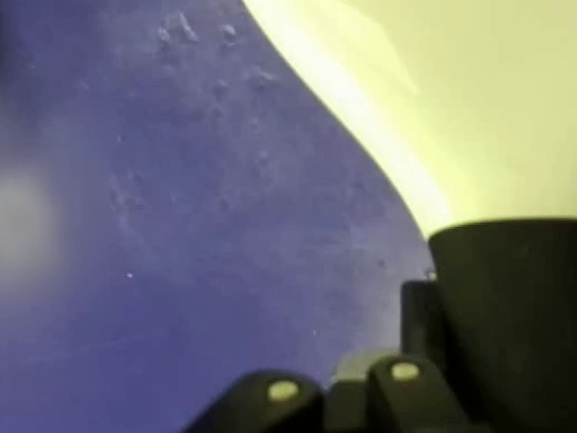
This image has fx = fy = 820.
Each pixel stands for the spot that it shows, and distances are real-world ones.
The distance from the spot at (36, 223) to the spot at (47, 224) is 7 mm.
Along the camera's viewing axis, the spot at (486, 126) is 137 mm out.
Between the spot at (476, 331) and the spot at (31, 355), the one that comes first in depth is the spot at (476, 331).
